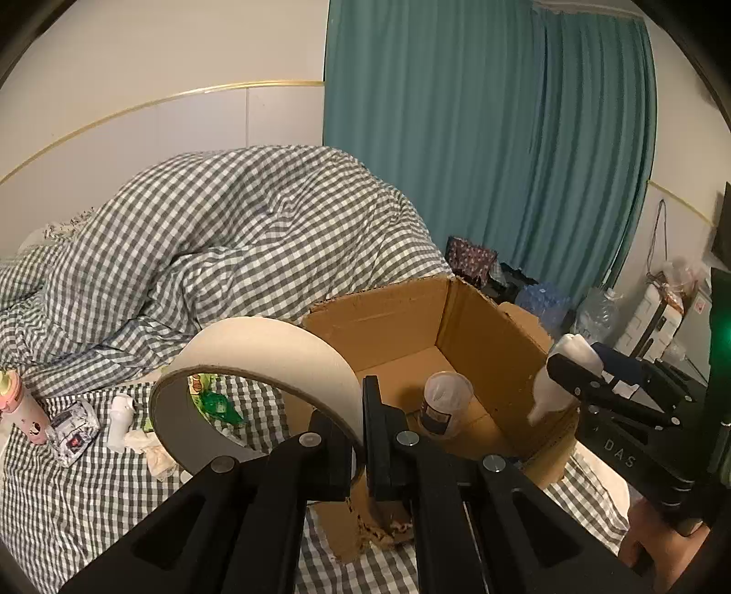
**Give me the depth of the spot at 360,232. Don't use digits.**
Forty-eight centimetres

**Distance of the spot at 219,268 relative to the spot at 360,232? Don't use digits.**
Twenty-four centimetres

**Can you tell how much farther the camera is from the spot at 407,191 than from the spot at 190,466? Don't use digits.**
One hundred thirty-six centimetres

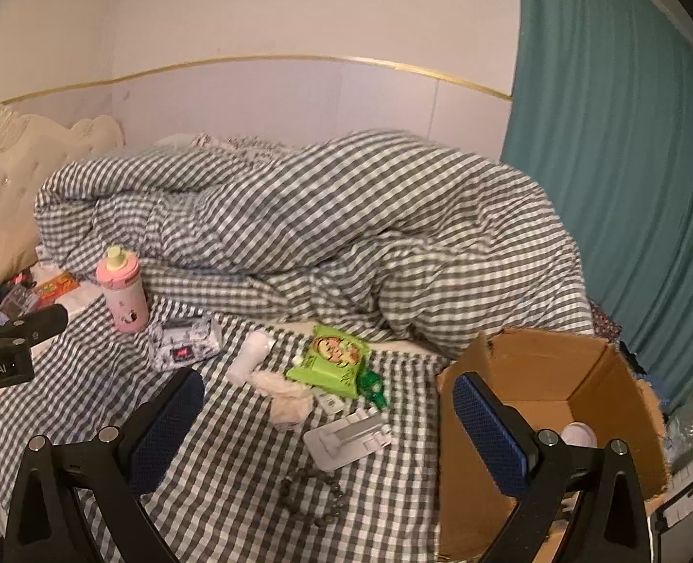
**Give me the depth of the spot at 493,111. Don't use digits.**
One hundred centimetres

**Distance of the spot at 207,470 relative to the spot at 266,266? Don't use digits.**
Thirty-three centimetres

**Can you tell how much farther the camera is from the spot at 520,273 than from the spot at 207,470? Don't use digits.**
Fifteen centimetres

